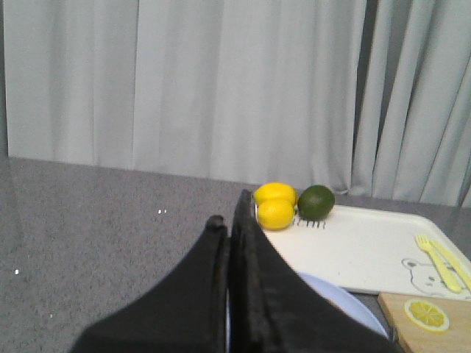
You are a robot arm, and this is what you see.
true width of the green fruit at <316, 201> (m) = 0.072
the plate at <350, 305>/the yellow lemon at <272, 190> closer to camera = plate
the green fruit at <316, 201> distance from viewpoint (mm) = 708
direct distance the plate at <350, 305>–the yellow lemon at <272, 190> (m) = 0.278
